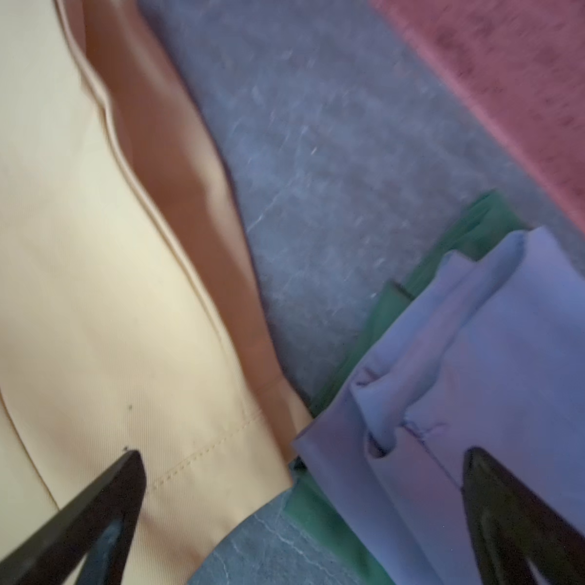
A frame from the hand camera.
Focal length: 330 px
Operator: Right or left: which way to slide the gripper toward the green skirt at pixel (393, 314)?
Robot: right
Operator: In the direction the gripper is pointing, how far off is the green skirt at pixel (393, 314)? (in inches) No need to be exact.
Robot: 5 in
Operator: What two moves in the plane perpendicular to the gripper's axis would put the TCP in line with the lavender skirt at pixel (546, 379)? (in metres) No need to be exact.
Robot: 0.14 m to the right / 0.04 m down
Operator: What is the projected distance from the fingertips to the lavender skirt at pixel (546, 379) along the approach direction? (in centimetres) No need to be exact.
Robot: 9 cm
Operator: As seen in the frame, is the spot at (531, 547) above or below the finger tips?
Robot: below
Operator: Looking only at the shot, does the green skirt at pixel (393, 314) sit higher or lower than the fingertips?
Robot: higher
